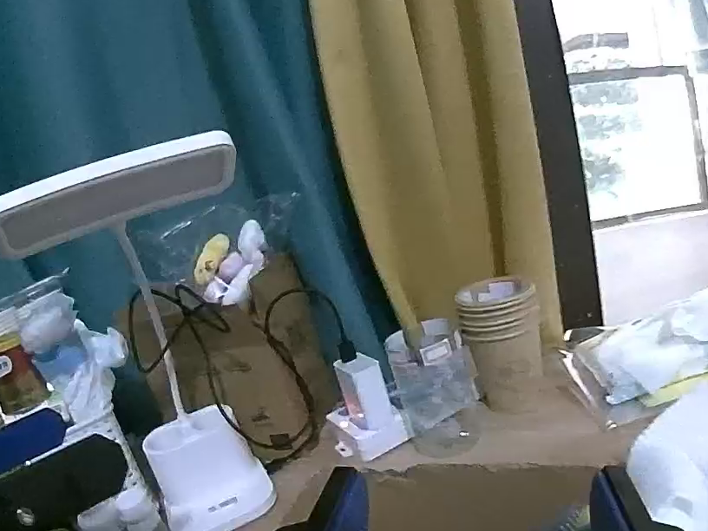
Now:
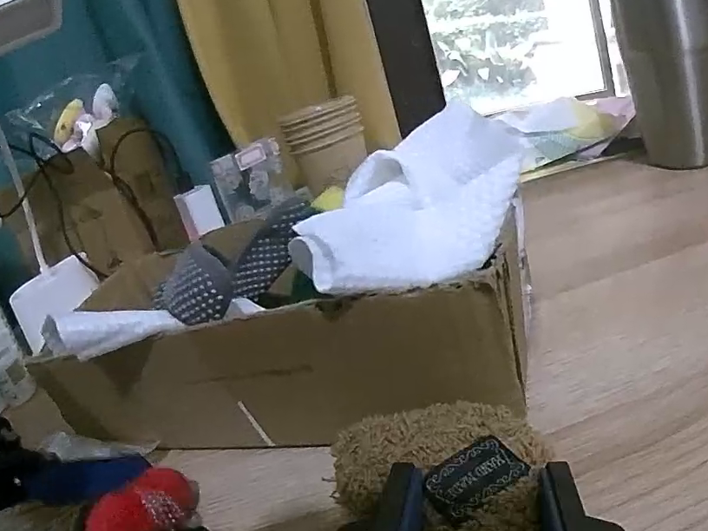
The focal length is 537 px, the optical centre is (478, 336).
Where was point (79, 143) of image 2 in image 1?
[226, 288]
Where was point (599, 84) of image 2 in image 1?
[696, 195]
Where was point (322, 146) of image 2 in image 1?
[500, 338]
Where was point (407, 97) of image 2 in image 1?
[565, 261]
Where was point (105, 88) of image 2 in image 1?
[253, 226]
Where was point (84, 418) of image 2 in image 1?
out of view
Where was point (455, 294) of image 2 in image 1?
out of view
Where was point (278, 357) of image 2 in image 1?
out of view
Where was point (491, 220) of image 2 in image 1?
out of view
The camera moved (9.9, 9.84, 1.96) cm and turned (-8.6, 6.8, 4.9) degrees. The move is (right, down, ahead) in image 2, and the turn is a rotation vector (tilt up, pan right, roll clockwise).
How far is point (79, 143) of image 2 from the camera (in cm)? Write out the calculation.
Same point in image 1: (226, 288)
Lens distortion: too large to triangulate
Depth ≈ 37.2 cm
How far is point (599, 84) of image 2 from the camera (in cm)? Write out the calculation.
Same point in image 1: (696, 195)
Lens distortion: too large to triangulate
Depth ≈ 212.3 cm
